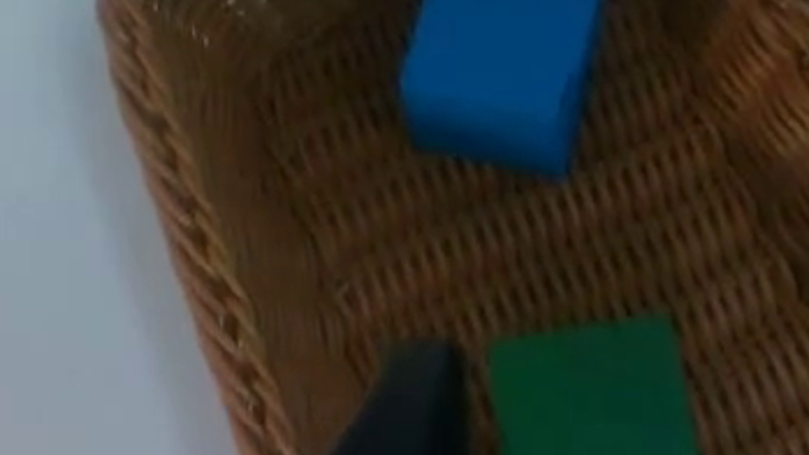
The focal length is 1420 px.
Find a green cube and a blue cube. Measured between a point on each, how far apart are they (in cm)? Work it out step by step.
Green cube: at (599, 428), depth ~ 35.8 cm
Blue cube: at (501, 52), depth ~ 40.6 cm
Gap in the image plane ~ 9.7 cm
Depth gap = 40.6 - 35.8 = 4.8 cm
Distance = sqrt(gap in the image plane**2 + depth gap**2) = sqrt(9.7**2 + 4.8**2) = 10.8 cm
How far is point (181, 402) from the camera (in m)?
0.43
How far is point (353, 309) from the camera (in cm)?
42.9
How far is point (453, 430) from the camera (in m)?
0.10
